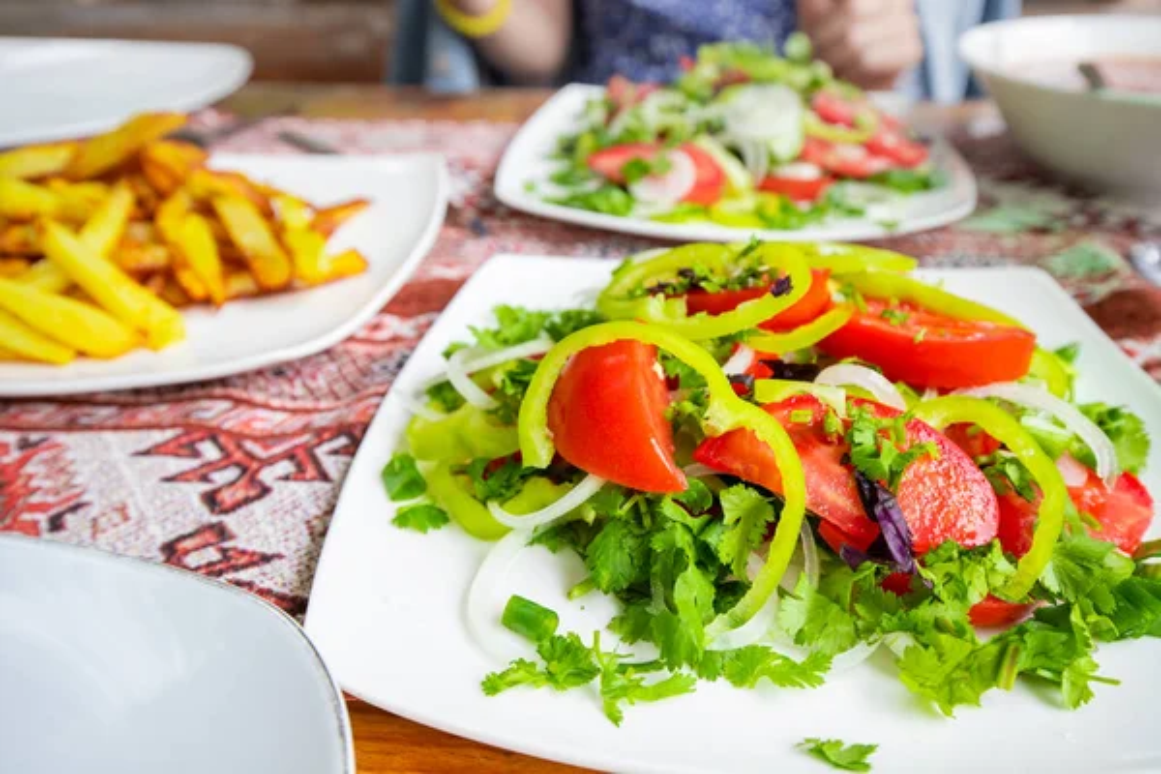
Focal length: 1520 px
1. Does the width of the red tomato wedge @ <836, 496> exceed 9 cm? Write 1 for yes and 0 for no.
0
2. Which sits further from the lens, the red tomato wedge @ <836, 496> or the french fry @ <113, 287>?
french fry
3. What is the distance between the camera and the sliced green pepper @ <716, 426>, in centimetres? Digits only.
41.1
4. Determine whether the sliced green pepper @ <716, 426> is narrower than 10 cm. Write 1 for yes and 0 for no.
1
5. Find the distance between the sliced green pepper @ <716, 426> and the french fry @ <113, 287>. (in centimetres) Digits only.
23.9
